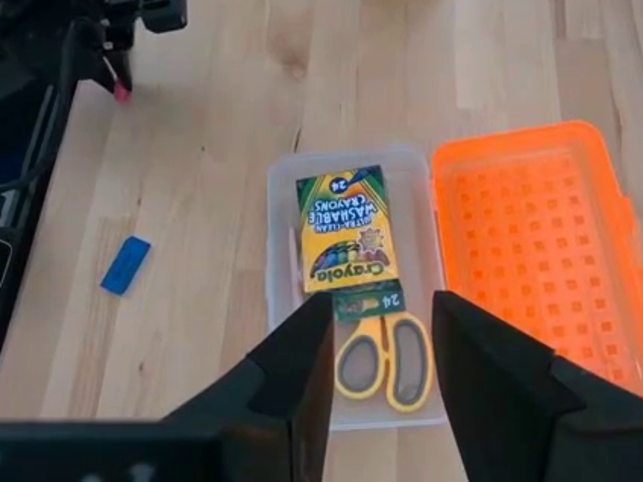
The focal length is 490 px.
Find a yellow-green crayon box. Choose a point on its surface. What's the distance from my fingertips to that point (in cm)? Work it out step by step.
Where the fingertips would meet: pixel (383, 312), depth ≈ 10.9 cm
Yellow-green crayon box: pixel (343, 199), depth ≈ 38.8 cm
Forward = object depth - fingertip depth = 38.8 - 10.9 = 27.9 cm
Right of the fingertips ≈ -0.5 cm
Down from the fingertips ≈ -4.1 cm
Straight-line distance = √(forward² + right² + down²) = √(27.9² + (-0.5)² + (-4.1)²) = 28.2 cm
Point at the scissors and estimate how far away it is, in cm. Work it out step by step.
Pixel: (390, 335)
Opposite edges: (378, 390), (399, 312)
Span in pixels = √((399 - 378)² + (390 - 312)²) = 81 px
True span ≈ 6.0 cm
Distance from the camera = focal length · true span / span in pixels = 490 · 6.0 / 81 = 36.3 cm
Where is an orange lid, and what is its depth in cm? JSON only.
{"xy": [545, 261], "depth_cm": 38.7}
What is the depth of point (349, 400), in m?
0.363
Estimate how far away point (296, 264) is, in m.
0.397
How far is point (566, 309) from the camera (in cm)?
37.2
